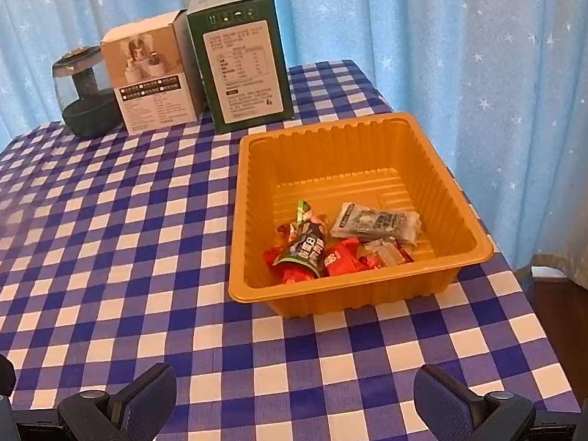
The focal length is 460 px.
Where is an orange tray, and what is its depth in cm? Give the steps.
Location: (456, 212)
Edge pixels: (232, 232), (463, 196)
Apparent span = √((463 - 232)² + (232 - 196)²) = 234 px
Physical span ≈ 21.8 cm
Distance = focal length · physical span / apparent span = 460 · 21.8 / 234 = 42.9 cm
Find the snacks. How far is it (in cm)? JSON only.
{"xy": [347, 245], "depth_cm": 45.1}
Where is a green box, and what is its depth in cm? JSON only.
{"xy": [243, 62], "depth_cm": 62.9}
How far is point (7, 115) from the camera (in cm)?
113.3
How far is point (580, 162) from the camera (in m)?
1.028
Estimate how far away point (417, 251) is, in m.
0.449
